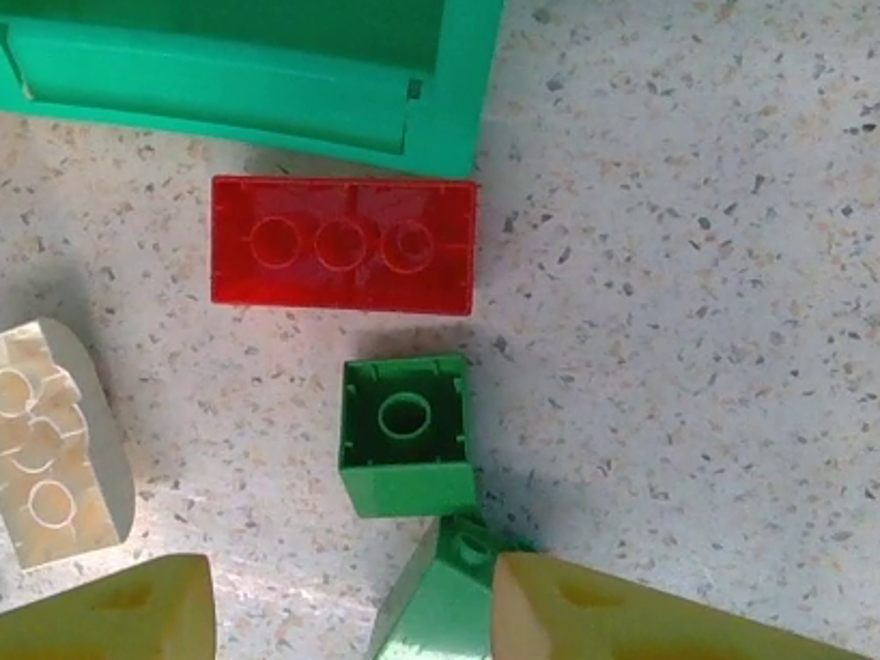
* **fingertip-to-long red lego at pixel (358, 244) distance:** 119 mm
